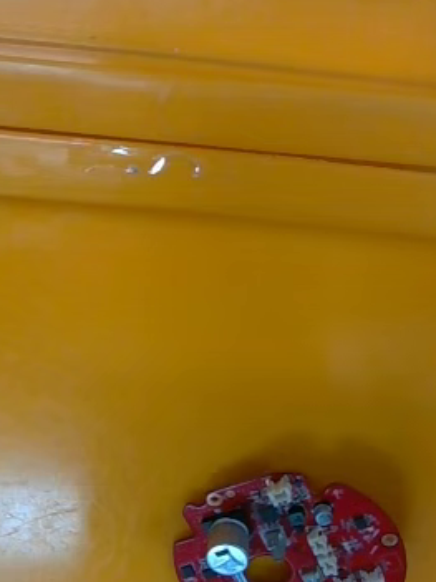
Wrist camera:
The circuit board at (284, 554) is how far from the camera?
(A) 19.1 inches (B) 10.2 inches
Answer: (B) 10.2 inches
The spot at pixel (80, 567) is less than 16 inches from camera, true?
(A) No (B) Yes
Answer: (B) Yes
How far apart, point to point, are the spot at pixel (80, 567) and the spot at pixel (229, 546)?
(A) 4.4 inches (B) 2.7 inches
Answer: (B) 2.7 inches
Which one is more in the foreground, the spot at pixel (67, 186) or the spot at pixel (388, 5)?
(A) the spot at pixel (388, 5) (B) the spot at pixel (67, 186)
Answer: (B) the spot at pixel (67, 186)
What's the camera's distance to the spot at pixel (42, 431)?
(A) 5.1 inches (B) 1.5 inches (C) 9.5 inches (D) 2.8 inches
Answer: (C) 9.5 inches
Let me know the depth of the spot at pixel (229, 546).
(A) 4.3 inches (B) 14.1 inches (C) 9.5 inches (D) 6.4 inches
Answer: (C) 9.5 inches
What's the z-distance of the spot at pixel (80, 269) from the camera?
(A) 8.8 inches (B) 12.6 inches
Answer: (A) 8.8 inches
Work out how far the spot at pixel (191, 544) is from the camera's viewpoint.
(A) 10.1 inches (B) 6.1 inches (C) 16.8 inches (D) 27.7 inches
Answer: (A) 10.1 inches
